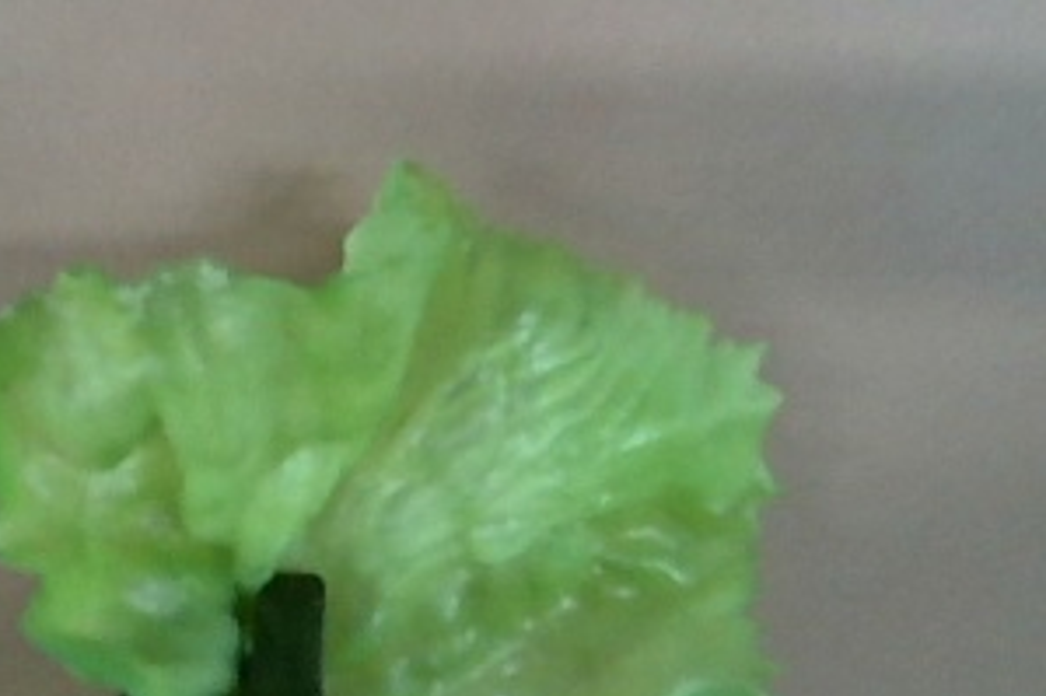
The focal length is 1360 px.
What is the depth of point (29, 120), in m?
0.174
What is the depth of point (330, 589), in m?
0.150
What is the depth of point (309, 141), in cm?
17.6
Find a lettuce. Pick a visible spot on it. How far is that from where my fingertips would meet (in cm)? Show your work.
Where the fingertips would meet: at (244, 659), depth ≈ 16.4 cm
Lettuce: at (509, 449), depth ≈ 15.6 cm
Ahead = object depth − fingertip depth = 15.6 − 16.4 = -0.8 cm
Right of the fingertips ≈ 3.1 cm
Down from the fingertips ≈ -2.7 cm
Distance = √(ahead² + right² + down²) = √((-0.8)² + 3.1² + (-2.7)²) = 4.2 cm
